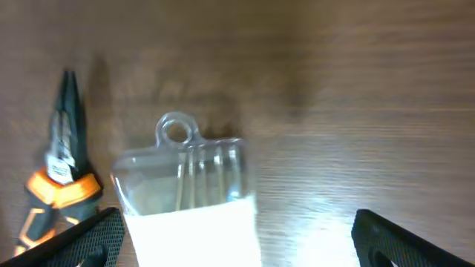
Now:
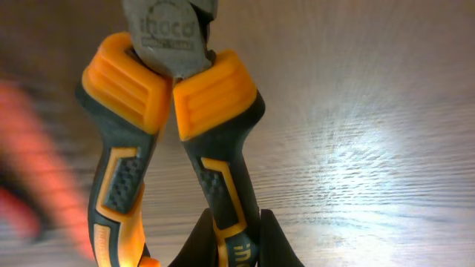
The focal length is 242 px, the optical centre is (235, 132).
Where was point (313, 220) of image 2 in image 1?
out of view
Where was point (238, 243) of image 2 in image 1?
moved
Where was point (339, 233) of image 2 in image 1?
out of view
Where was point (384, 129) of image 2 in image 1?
hidden
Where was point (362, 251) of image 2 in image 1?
out of view
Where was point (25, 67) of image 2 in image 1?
out of view
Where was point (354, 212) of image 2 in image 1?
out of view
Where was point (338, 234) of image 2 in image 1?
out of view
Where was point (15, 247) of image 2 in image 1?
out of view
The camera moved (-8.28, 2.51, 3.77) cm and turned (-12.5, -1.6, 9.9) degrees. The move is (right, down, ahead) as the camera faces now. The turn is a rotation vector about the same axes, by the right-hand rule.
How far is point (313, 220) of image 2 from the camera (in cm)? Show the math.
Match in image 1: out of view, so can't triangulate
Depth by eye: about 16.1 cm
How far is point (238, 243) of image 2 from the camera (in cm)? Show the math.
Match in image 1: it moved, so can't triangulate
Depth by eye: about 6.8 cm
